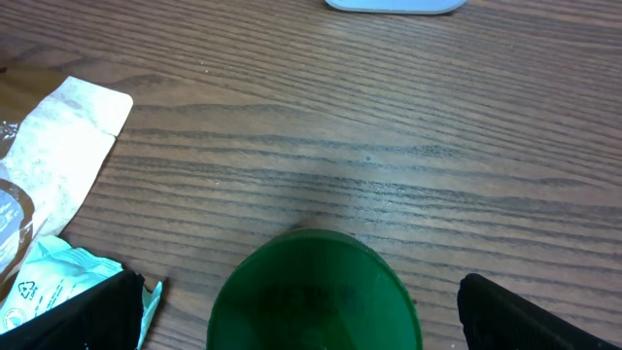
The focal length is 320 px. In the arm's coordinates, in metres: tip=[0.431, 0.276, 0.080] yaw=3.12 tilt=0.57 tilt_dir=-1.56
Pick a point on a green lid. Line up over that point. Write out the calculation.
Green lid: pixel (314, 295)
Spot straight below the gripper: (307, 288)
Offset right in the image ~ 0.002 m
Offset up in the image ~ -0.002 m
Image right, in the arm's axes = (cos(yaw), sin(yaw)) = (cos(3.12), sin(3.12)) = (-1.000, 0.022)
Image up, in the arm's axes = (-sin(yaw), cos(yaw)) = (-0.022, -1.000)
Move = offset right * image right + offset up * image up = 0.002 * (-1.000, 0.022) + (-0.002) * (-0.022, -1.000) = (-0.002, 0.002) m
Goal = tip + move = (0.431, 0.276) + (-0.002, 0.002) = (0.429, 0.278) m
Distance to move = sqrt((-0.002)**2 + 0.002**2) = 0.003 m
Lined up already (within 0.02 m)? 0.003 < 0.02, so yes
